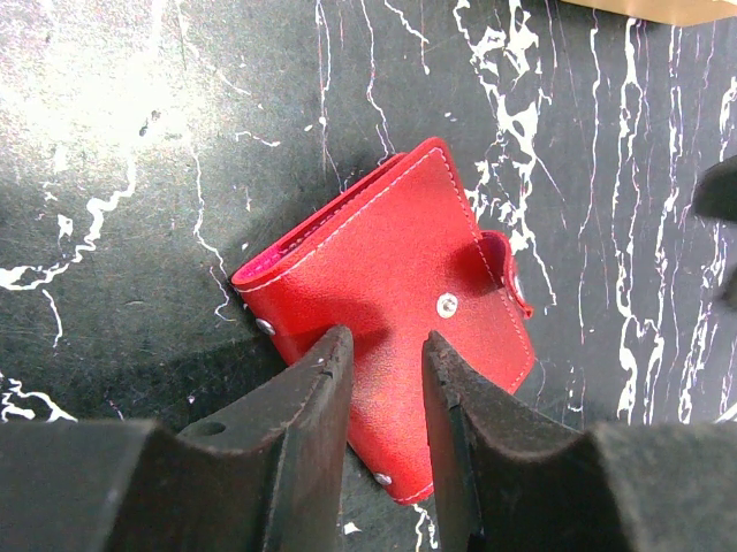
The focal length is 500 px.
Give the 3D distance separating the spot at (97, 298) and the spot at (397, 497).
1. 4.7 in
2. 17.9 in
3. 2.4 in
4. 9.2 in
1. 4.7 in
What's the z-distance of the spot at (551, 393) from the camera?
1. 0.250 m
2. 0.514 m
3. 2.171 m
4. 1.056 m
1. 0.250 m
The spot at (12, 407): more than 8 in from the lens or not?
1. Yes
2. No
2. No
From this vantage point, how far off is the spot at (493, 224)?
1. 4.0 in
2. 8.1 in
2. 8.1 in
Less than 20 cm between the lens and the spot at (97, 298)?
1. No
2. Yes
2. Yes
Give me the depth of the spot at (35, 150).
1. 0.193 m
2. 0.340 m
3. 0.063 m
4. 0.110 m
4. 0.110 m
